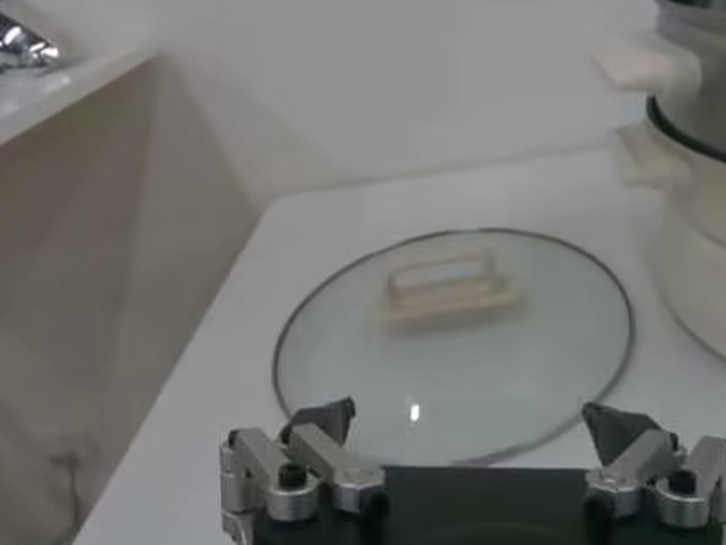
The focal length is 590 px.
In this image, the depth of the cover near 455,346 is roughly 44.1 centimetres.
From where the picture was taken, the surface at 27,238 is about 86.8 centimetres away.
In camera coordinates, the surface at 531,306 has a depth of 45.8 centimetres.
The distance from the camera to the surface at 45,234 is 86.0 centimetres.
Depth-wise, of the surface at 13,330 and the surface at 484,331, the nearer is the surface at 484,331.
Comparing how far the surface at 60,137 and the surface at 56,299 are from the camera, the nearer is the surface at 60,137.
The distance of the cover near 455,346 from the surface at 56,299 is about 70.0 centimetres.
